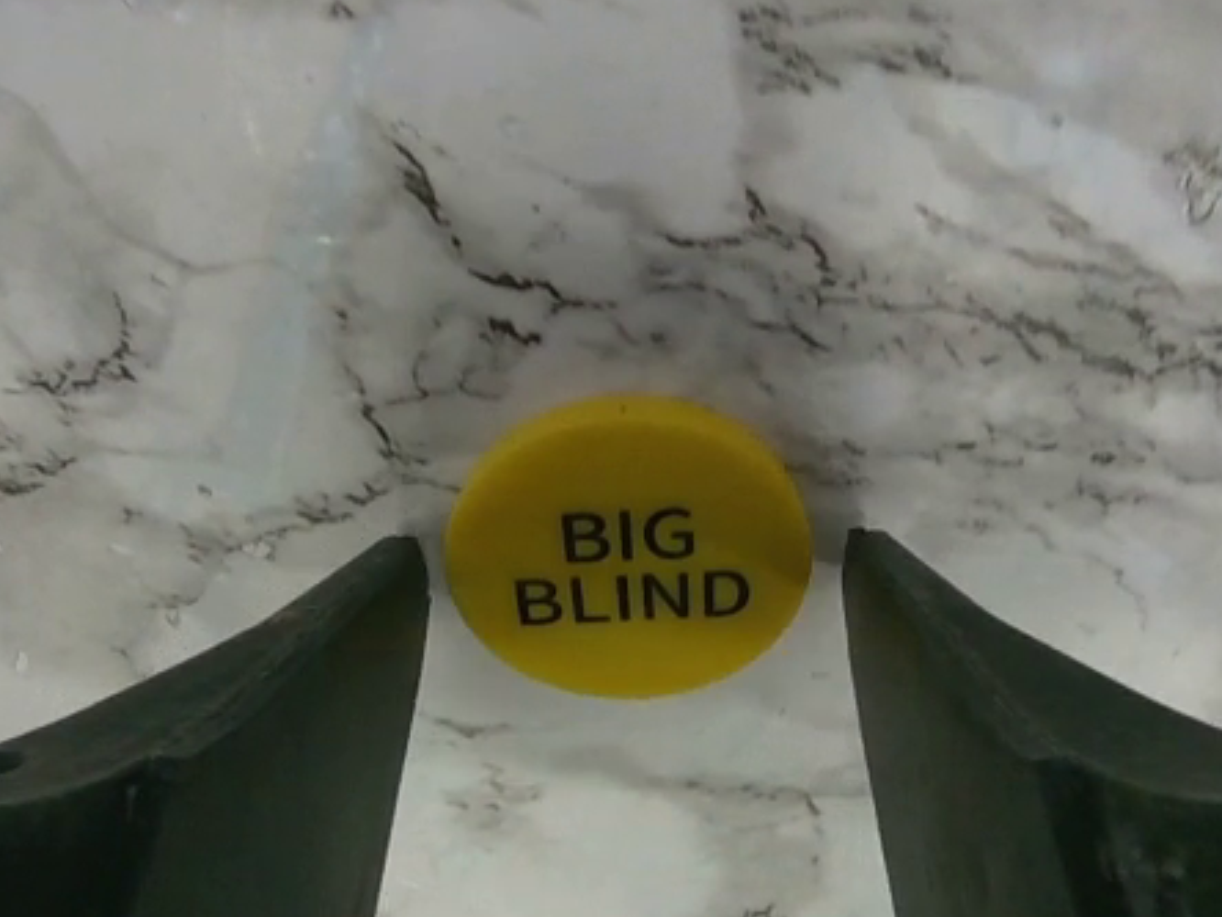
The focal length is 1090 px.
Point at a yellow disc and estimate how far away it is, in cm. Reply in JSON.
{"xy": [626, 538], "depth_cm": 14.2}
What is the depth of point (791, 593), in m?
0.15
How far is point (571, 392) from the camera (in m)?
0.14
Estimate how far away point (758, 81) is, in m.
0.12
